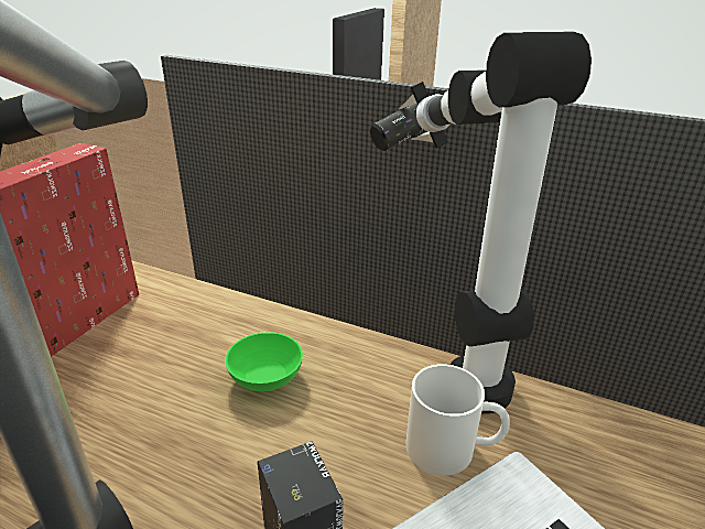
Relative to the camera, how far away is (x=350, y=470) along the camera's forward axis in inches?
26.32

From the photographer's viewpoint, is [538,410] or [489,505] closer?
[489,505]

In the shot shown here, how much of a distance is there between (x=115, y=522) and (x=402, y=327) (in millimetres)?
937

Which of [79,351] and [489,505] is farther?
[79,351]

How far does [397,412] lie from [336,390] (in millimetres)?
95

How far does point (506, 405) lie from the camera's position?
75.4 centimetres

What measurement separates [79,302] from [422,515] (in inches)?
24.32

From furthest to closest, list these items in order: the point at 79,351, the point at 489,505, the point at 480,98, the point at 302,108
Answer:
1. the point at 302,108
2. the point at 79,351
3. the point at 480,98
4. the point at 489,505

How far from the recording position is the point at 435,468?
66.0 centimetres

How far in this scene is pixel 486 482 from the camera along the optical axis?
2.111 ft

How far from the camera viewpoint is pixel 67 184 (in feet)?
2.59

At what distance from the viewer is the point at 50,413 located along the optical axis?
1.142 feet

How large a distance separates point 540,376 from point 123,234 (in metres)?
0.92

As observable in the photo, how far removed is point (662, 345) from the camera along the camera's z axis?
1.06 metres

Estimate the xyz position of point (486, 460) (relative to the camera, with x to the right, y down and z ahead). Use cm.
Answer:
(17.1, 25.0, 68.5)

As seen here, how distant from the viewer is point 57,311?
2.710ft

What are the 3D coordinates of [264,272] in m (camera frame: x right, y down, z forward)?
(-0.231, 0.022, 1.414)

